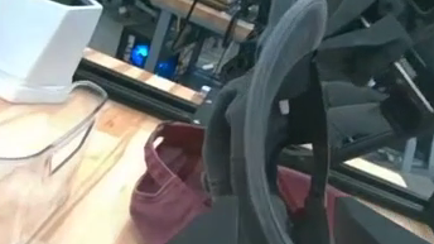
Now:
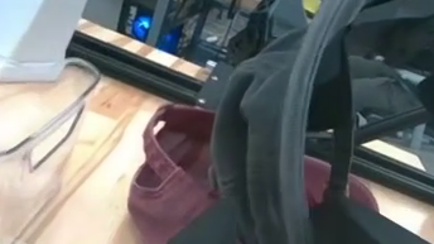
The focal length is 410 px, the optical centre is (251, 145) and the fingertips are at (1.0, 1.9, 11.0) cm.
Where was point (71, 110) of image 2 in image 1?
[83, 125]
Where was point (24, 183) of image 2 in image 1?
[41, 188]
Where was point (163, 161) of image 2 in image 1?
[161, 169]
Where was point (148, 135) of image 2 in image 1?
[148, 148]
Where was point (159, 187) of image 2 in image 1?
[158, 193]
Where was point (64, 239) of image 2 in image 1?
[74, 238]
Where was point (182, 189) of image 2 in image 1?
[178, 193]
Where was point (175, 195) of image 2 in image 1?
[172, 199]
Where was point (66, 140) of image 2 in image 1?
[76, 153]
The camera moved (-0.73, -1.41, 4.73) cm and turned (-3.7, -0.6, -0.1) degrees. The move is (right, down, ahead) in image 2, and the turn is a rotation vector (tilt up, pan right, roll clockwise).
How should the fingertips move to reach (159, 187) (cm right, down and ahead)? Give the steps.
Same point in image 1: (158, 193)
Lens distortion: small
Without the rotation = (158, 193) rotated by (3.7, 0.6, 0.1) degrees = (163, 166)
Parallax in y = 166 - 187 = -21 px
Pixels from centre = 166 - 145 = 21 px
Depth = (focal length * move down - pixels from centre * move ahead) / parallax = (410 * (-1.41) - 21 * 4.73) / (-21) = (-578.1 - 99.33) / (-21) = -677.43 / (-21) = 32.3 cm
Right of the camera = (x - centre x) * depth / focal length = (159 - 251) * 32.3 / 410 = -7.2 cm
Down from the camera = (y - centre y) * depth / focal length = (187 - 145) * 32.3 / 410 = 3.3 cm
From the fingertips = (right, down, depth) - fingertips = (-7.2, 3.3, 32.3) - (1.0, 1.9, 11.0) = (-8.2, 1.4, 21.3) cm
Would closing now pinch that exact spot? no
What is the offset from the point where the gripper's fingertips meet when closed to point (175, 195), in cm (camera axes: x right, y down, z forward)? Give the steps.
Same point in image 1: (172, 199)
Lens distortion: small
Without the rotation = (172, 199) rotated by (3.7, 0.6, 0.1) degrees = (177, 172)
Parallax in y = 172 - 195 = -23 px
Pixels from centre = 172 - 145 = 27 px
Depth = (focal length * move down - pixels from centre * move ahead) / parallax = (410 * (-1.41) - 27 * 4.73) / (-23) = (-578.1 - 127.71) / (-23) = -705.81 / (-23) = 30.7 cm
Right of the camera = (x - centre x) * depth / focal length = (175 - 251) * 30.7 / 410 = -5.7 cm
Down from the camera = (y - centre y) * depth / focal length = (195 - 145) * 30.7 / 410 = 3.7 cm
From the fingertips = (right, down, depth) - fingertips = (-5.7, 3.7, 30.7) - (1.0, 1.9, 11.0) = (-6.7, 1.8, 19.7) cm
Would closing now pinch that exact spot? no
